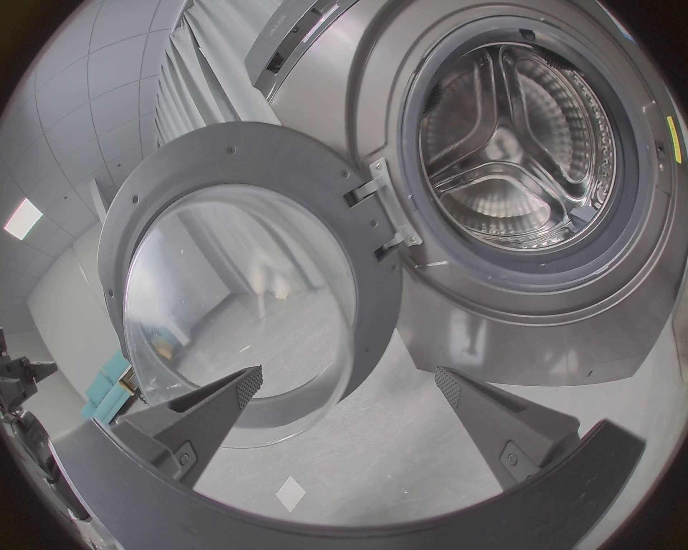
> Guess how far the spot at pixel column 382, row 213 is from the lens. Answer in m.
0.217 m
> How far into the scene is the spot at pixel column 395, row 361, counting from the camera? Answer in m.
0.571 m
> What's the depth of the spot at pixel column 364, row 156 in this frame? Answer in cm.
22.5 cm
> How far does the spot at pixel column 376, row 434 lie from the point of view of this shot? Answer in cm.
39.2 cm
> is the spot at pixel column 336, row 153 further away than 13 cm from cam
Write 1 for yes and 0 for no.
1
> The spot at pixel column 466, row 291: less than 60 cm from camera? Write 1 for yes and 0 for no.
1
